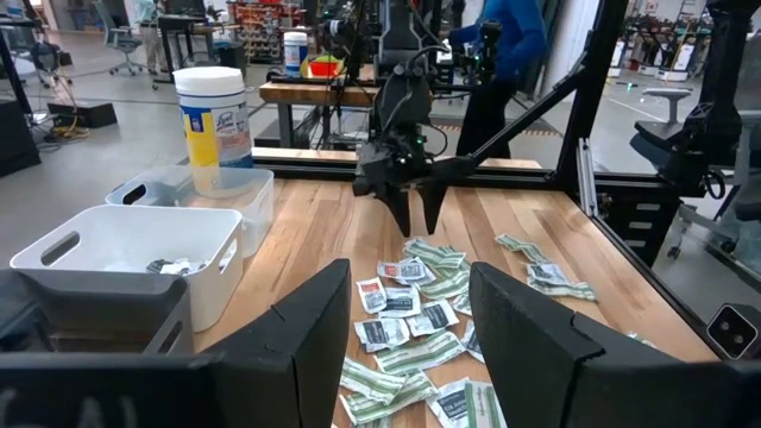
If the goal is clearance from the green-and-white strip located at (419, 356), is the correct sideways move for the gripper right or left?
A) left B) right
A
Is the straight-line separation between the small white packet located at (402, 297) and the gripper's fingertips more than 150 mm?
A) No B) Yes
B
